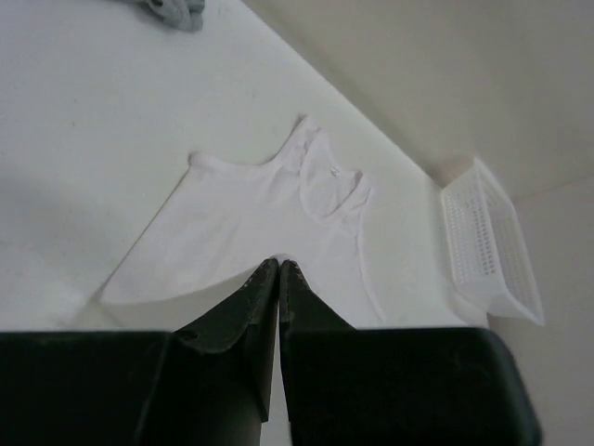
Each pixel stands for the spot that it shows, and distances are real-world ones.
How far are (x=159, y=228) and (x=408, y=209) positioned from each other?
537 millimetres

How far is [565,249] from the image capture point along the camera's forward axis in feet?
2.742

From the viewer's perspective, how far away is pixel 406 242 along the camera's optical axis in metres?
0.677

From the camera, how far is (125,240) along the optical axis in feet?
1.033

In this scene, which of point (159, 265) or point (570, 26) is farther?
point (570, 26)

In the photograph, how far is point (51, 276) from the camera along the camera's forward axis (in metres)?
0.267

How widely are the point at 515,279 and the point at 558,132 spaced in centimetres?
34.8

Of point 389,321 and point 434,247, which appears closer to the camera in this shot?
point 389,321

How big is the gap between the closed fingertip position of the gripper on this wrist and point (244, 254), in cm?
25.6

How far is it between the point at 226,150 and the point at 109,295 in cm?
21.9

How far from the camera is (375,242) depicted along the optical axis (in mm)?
600

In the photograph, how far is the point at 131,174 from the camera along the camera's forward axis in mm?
339

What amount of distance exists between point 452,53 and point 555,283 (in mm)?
575

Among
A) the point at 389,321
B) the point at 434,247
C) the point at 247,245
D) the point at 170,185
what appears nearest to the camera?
the point at 170,185

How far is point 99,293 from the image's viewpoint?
287mm

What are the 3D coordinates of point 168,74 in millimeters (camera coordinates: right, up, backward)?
(-139, 175, -411)

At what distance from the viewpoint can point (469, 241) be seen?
76.6cm

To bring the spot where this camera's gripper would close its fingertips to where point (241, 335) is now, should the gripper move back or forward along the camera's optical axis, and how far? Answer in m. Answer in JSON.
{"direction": "back", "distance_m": 0.076}

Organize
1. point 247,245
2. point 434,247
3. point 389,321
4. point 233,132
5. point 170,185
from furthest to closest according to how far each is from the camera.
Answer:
point 434,247, point 389,321, point 233,132, point 247,245, point 170,185

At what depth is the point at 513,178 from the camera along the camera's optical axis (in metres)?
0.897

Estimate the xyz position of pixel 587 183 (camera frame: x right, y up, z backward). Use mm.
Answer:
(709, 106, -854)

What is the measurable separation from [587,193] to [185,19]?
0.942m

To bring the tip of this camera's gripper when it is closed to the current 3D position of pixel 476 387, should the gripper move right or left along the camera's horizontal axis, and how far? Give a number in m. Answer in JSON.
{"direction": "right", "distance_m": 0.020}

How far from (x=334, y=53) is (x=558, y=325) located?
747mm

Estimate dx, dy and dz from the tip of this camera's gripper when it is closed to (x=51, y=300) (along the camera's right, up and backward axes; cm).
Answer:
(-17.0, -3.6, -11.3)

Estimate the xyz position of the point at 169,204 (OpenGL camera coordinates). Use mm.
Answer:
(-119, 23, -356)
